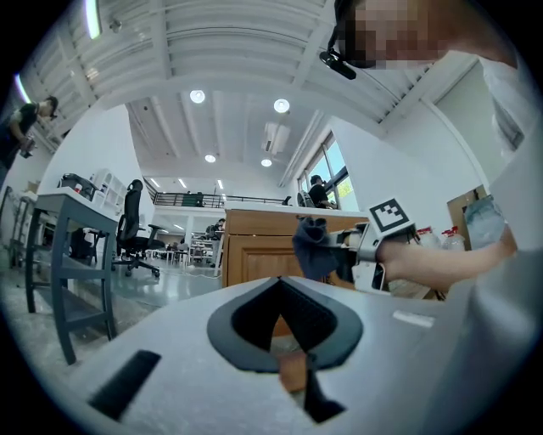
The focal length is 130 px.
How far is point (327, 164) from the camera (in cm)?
429.7
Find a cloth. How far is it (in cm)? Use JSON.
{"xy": [317, 262], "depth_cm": 24.7}
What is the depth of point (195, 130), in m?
5.170
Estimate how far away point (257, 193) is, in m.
7.434
